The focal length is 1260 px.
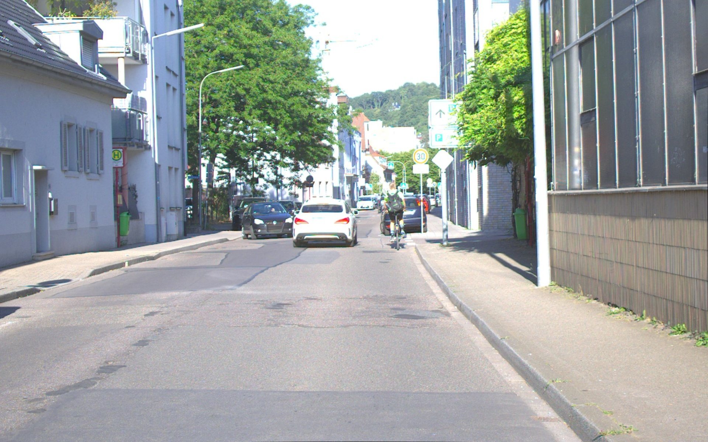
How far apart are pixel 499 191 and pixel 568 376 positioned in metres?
36.3

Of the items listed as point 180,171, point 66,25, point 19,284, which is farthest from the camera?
point 180,171

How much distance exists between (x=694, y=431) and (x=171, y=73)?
3955 centimetres

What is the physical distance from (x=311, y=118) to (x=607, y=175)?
5941 cm

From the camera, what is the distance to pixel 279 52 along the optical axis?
73773 mm

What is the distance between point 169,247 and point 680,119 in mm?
28721

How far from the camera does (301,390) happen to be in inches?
404

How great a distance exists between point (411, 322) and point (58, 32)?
849 inches

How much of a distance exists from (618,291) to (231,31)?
193 feet

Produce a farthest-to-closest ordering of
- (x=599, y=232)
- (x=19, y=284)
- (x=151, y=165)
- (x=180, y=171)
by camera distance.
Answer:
1. (x=180, y=171)
2. (x=151, y=165)
3. (x=19, y=284)
4. (x=599, y=232)

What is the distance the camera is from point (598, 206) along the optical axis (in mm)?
15628

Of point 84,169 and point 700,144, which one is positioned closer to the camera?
point 700,144

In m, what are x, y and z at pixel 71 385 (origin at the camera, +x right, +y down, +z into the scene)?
(-2.36, 1.42, 10.67)

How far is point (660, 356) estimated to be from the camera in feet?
35.6

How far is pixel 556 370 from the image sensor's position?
10.4m

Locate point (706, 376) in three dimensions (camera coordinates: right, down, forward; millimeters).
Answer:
(2716, 1219, 9668)

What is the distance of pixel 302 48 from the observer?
244 feet

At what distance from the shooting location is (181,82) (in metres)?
48.4

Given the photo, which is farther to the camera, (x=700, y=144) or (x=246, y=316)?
(x=246, y=316)

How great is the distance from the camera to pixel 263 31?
239 ft

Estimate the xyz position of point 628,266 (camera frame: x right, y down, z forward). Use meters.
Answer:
(3.08, 0.55, 14.04)

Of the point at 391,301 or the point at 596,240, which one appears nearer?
the point at 596,240

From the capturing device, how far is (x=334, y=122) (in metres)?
79.1
